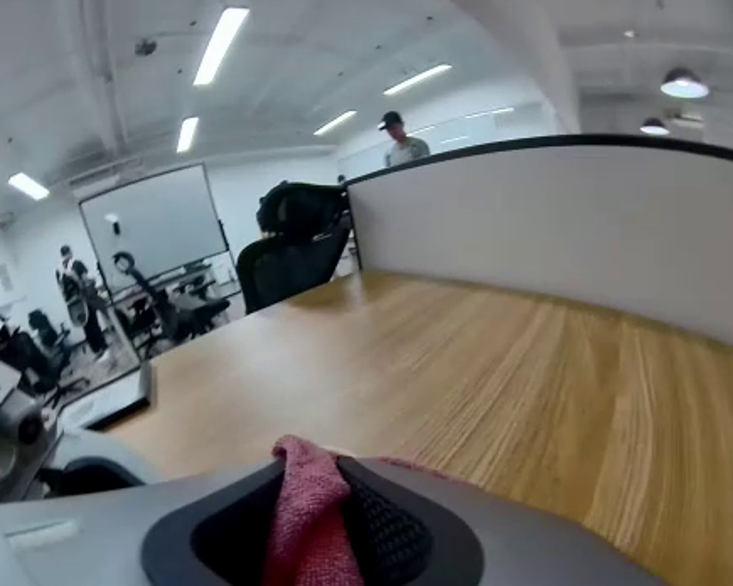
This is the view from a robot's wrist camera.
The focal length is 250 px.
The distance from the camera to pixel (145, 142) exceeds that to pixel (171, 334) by 175.7cm.
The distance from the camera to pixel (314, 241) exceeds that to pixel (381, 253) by 11.0cm.
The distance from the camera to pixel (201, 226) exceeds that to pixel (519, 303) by 173.6cm.
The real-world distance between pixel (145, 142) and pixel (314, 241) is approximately 533.4cm.
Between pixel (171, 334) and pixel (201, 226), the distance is 108.9cm.
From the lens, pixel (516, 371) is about 24.3cm away.
